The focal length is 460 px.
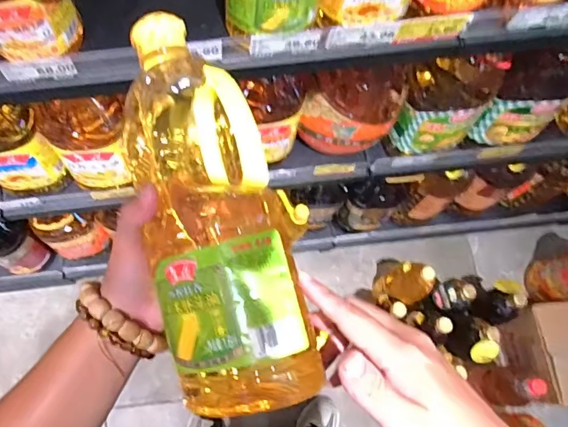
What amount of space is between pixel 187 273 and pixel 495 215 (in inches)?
53.40

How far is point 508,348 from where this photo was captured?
140.7 centimetres

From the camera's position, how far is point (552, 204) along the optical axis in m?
1.497

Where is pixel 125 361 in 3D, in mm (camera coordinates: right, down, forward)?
(-129, 121, 350)

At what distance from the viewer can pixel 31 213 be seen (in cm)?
97.3

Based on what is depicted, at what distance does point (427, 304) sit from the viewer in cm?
131.9

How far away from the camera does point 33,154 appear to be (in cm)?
81.2

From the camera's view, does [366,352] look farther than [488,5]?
No

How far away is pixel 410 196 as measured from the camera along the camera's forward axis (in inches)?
49.89

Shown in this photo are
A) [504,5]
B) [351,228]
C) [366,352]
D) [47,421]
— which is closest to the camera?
[366,352]

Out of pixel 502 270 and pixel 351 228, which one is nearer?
pixel 351 228

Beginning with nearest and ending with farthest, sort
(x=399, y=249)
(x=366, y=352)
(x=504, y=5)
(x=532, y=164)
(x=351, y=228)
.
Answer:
(x=366, y=352)
(x=504, y=5)
(x=532, y=164)
(x=351, y=228)
(x=399, y=249)

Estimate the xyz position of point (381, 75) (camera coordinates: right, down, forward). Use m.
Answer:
(0.169, -0.242, 0.874)

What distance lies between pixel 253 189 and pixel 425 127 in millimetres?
708

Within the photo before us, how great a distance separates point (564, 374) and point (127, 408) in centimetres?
131.8

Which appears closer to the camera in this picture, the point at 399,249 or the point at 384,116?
the point at 384,116

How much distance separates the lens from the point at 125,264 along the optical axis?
33.1cm

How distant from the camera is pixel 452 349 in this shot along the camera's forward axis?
1.279 metres

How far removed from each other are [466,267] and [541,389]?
1.803 ft

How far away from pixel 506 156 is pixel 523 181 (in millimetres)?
205

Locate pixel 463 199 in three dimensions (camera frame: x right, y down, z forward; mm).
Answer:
(484, -30, 1339)

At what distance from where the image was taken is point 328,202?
1.266 metres

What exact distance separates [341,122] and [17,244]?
0.839 m
